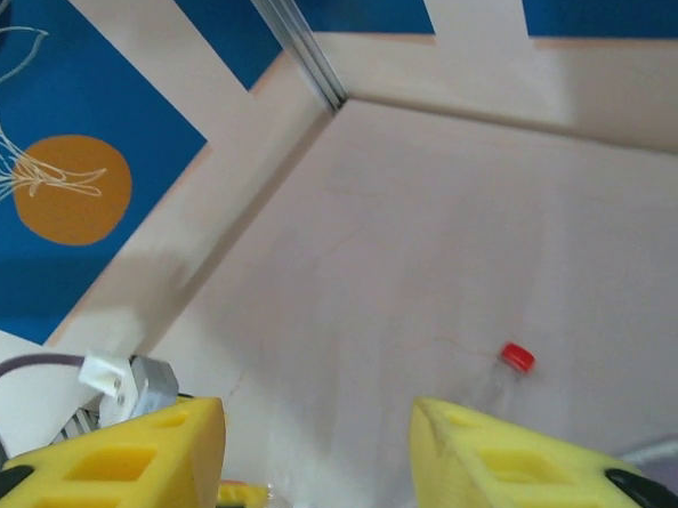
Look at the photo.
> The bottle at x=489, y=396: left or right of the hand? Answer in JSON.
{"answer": "right"}
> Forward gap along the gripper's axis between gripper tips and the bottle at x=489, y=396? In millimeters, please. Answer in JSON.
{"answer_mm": 271}
